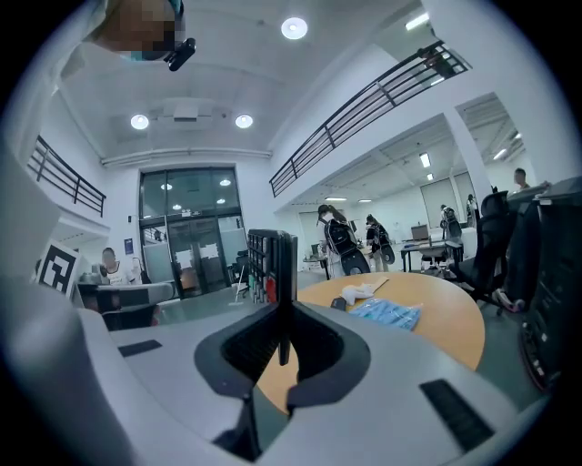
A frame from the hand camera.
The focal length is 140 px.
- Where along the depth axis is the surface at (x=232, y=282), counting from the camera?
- 407 centimeters
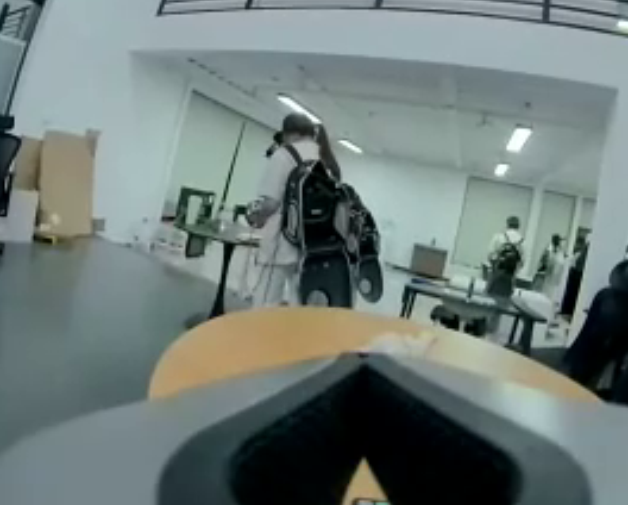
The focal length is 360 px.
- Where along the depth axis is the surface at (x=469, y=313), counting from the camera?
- 258 centimeters
